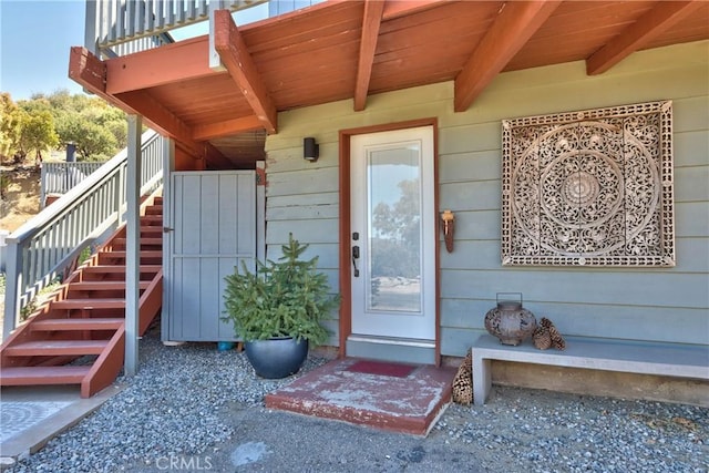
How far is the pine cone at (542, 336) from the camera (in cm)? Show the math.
Opposite edges: (541, 326), (541, 350)
Actual span ≈ 14.4 cm
Span in the image = 350 − 326 = 24 px
Focal length ≈ 390 px
Distance = focal length × actual span ÷ span in the image = 390 × 14.4 ÷ 24 = 234.0 cm
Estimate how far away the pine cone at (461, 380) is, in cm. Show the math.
Opposite edges: (469, 349), (468, 405)
Actual span ≈ 35.1 cm
Span in the image = √((469 − 468)² + (405 − 349)²) = 56 px
Distance = focal length × actual span ÷ span in the image = 390 × 35.1 ÷ 56 = 244.4 cm
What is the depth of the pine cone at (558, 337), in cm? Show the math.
Opposite edges: (555, 325), (559, 350)
Actual span ≈ 15.3 cm
Span in the image = √((559 − 555)² + (350 − 325)²) = 25 px
Distance = focal length × actual span ÷ span in the image = 390 × 15.3 ÷ 25 = 238.7 cm
